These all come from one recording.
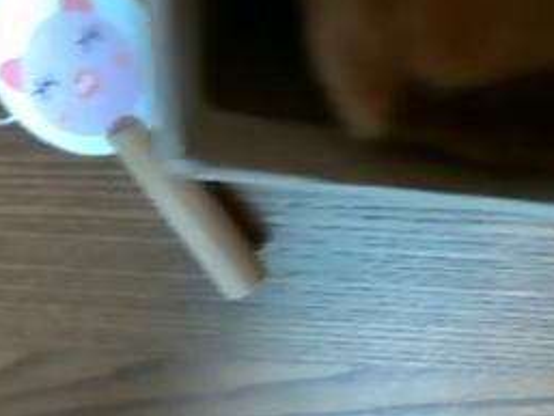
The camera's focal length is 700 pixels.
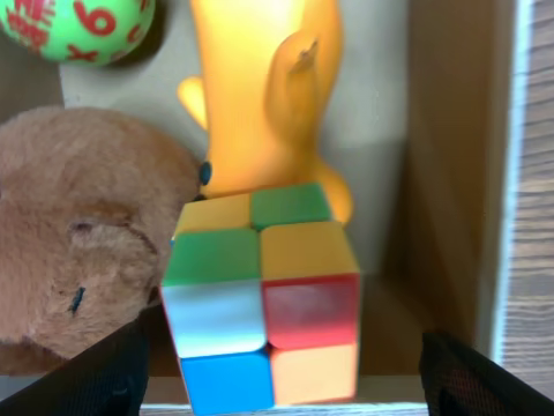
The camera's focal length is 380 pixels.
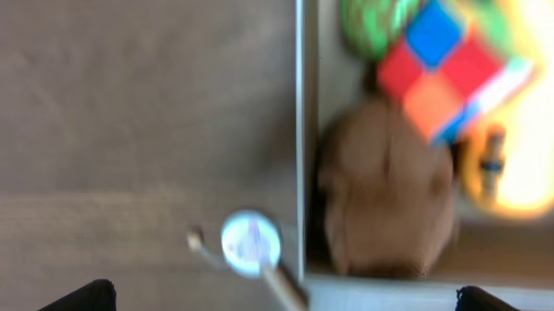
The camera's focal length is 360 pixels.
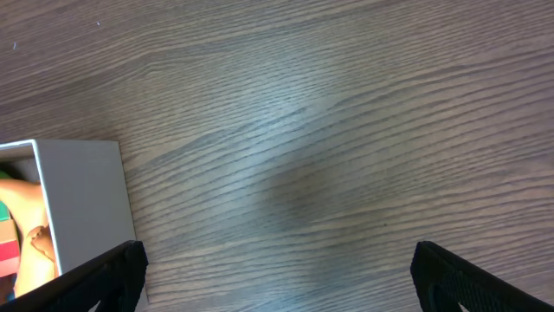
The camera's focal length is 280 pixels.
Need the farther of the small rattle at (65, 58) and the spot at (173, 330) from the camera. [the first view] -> spot at (173, 330)
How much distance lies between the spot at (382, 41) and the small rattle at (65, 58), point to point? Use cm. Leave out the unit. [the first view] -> 12.8
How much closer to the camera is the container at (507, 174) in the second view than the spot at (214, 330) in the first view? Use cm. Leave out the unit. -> 14.0
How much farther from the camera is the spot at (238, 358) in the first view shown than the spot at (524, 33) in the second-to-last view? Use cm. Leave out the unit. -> 6.6
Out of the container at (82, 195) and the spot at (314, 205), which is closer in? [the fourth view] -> container at (82, 195)
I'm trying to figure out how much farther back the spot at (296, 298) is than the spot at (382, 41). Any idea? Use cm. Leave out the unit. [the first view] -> 15.4
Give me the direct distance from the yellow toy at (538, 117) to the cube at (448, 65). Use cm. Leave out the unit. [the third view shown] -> 6.0
